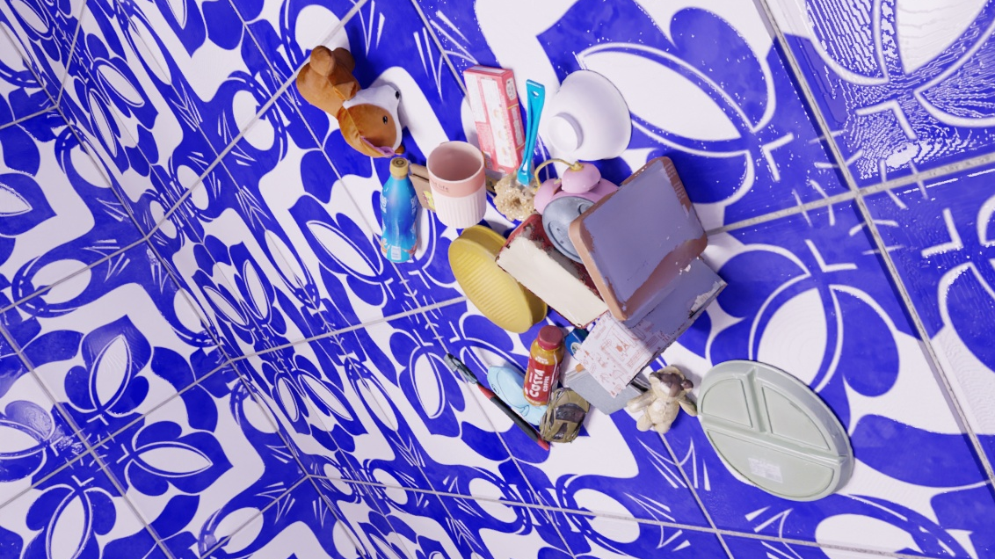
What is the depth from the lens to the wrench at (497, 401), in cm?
151.2
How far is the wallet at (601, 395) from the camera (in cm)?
127.0
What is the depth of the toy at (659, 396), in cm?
119.3
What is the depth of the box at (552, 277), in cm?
113.1
